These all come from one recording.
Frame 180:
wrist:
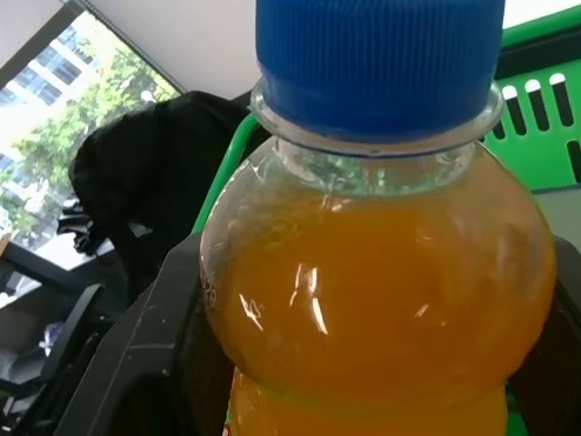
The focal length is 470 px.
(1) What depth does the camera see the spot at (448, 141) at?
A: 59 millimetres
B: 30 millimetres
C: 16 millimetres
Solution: A
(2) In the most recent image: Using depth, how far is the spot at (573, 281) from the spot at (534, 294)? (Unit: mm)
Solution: 8 millimetres.
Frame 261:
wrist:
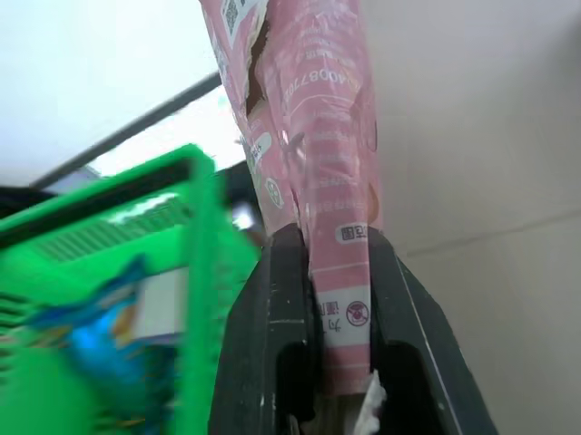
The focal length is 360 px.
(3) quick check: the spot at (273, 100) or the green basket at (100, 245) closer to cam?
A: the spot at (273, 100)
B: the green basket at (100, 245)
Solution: A
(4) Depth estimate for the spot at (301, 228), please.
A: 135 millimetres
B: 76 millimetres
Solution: B
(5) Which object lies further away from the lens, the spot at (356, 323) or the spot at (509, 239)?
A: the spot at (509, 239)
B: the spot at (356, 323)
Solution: A
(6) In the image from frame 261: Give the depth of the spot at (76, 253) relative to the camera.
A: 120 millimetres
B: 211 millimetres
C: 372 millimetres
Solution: C
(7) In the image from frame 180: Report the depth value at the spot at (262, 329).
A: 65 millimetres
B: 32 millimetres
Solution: A
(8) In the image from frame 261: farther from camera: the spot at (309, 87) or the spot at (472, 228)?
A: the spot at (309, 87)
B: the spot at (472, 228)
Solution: B
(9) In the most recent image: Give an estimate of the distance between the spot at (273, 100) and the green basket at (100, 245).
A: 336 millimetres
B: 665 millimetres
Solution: A
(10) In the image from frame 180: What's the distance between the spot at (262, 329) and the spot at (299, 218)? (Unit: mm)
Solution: 16 millimetres.
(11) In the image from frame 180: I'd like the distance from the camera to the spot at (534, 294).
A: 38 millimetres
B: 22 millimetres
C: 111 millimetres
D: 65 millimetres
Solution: D
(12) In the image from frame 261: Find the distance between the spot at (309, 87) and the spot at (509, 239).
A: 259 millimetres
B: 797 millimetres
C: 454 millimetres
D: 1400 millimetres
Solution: A
